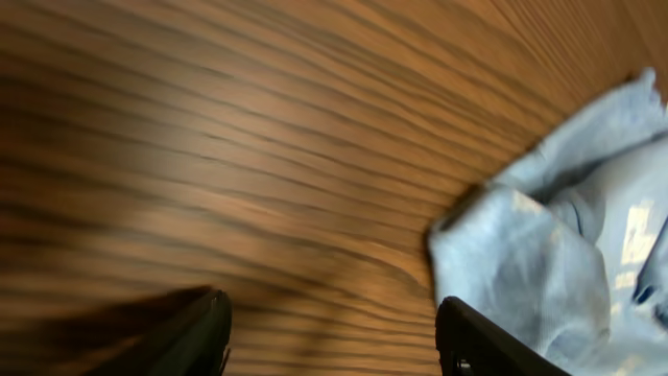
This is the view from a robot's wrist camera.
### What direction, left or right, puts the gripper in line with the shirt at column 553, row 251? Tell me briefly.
My answer: right.

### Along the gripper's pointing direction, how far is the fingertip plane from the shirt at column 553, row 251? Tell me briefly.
Approximately 4.8 centimetres.

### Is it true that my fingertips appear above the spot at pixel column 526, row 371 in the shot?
Yes.

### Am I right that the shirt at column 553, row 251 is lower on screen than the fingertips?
No.

